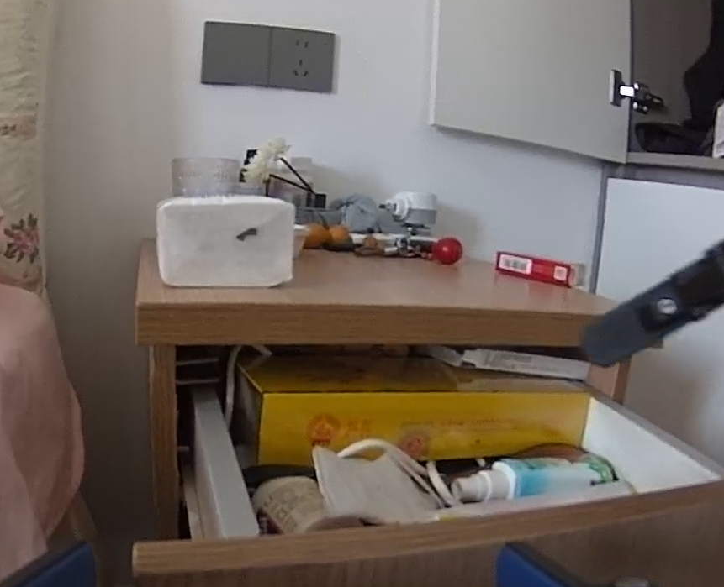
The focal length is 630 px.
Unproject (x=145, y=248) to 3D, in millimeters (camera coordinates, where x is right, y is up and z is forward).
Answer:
(-250, 58, 696)

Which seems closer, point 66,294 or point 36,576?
point 36,576

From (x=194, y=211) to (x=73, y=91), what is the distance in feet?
1.475

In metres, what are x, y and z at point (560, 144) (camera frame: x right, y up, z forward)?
(0.310, 0.241, 0.926)

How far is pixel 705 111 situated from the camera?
950mm

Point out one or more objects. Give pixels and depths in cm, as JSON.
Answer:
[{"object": "small spray bottle", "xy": [536, 474], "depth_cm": 41.7}]

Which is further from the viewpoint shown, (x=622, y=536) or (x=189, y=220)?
(x=189, y=220)

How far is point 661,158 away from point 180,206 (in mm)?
785

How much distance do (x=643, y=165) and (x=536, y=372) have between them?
0.607m

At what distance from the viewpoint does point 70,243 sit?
0.733 m

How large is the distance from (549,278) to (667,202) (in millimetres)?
398

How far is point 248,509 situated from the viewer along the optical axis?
0.272 meters

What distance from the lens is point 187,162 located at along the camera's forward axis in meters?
0.660

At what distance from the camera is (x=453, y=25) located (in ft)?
2.761

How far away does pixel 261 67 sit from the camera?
783mm

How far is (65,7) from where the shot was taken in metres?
0.678

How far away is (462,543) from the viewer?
0.582ft

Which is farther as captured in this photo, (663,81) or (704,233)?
(663,81)
